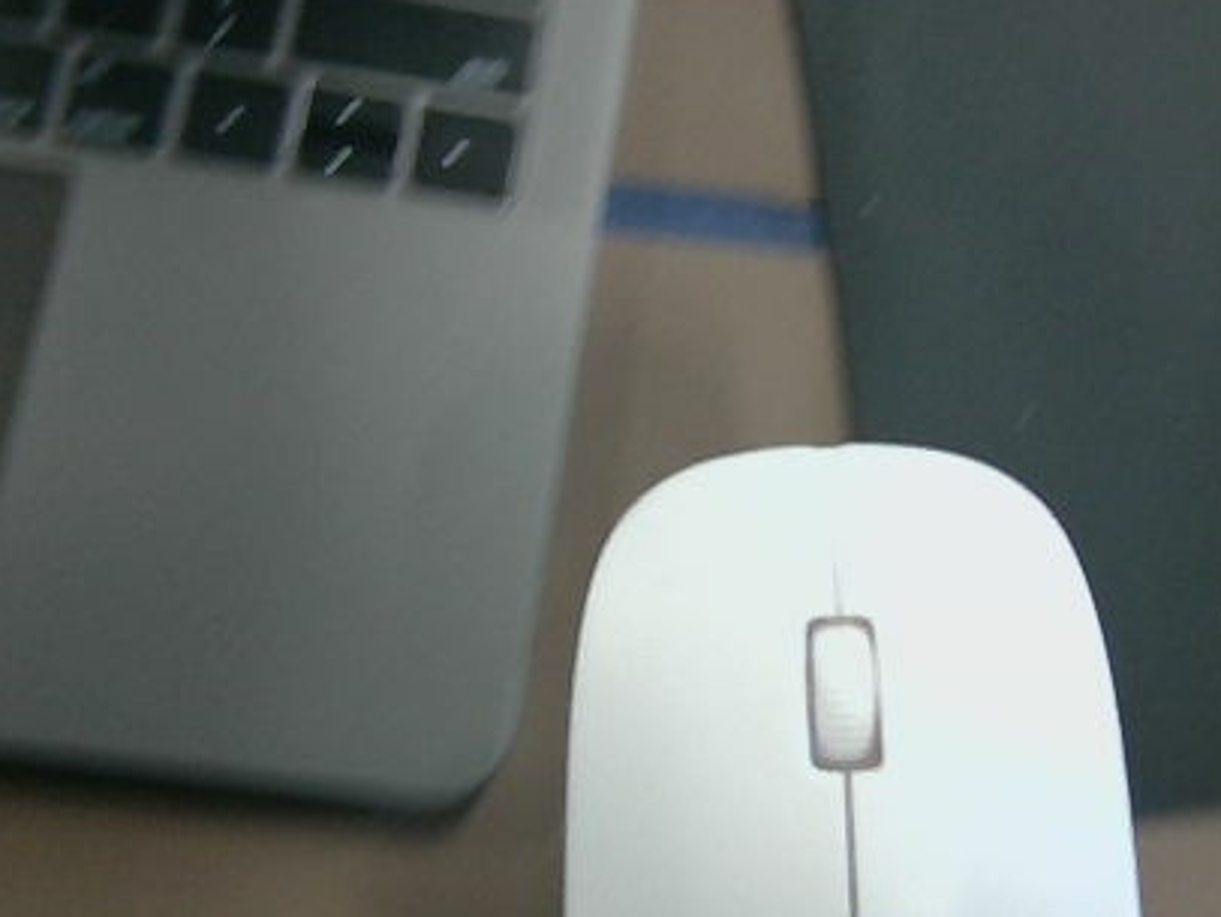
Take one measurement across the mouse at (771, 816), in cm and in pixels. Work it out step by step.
Real size ≈ 5.0 cm
Edges: (566, 816), (1129, 816)
Size in pixels = 1129 - 566 = 563 px
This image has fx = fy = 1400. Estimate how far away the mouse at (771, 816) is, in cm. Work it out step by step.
Depth = focal length × real size / size in pixels = 1400 × 5.0 / 563 = 12.4 cm
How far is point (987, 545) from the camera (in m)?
0.133
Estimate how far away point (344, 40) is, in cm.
23.8
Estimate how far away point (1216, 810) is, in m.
0.231
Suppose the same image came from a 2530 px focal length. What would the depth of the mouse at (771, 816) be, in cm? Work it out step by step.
Depth = focal length × real size / size in pixels = 2530 × 5.0 / 563 = 22.5 cm
